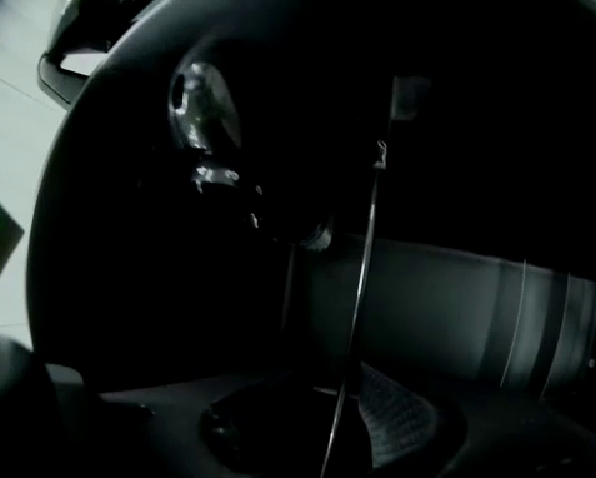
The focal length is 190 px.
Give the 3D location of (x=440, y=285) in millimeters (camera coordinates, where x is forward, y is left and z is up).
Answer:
(234, -219, -68)

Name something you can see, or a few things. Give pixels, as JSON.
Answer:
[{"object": "shelf", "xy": [364, 263]}]

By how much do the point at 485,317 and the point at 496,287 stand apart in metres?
0.055

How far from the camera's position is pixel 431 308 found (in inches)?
9.14

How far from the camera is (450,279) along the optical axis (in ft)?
0.758

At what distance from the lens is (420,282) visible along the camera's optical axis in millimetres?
245

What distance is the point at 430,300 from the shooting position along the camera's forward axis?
0.235 m

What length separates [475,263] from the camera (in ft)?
0.728

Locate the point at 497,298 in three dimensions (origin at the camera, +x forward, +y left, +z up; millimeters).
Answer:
(196, -327, -88)

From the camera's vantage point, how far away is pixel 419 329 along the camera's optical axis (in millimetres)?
232

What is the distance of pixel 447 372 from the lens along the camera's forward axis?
20.1 centimetres

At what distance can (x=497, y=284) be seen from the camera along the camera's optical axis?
0.201 meters

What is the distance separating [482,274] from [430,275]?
9.9 centimetres
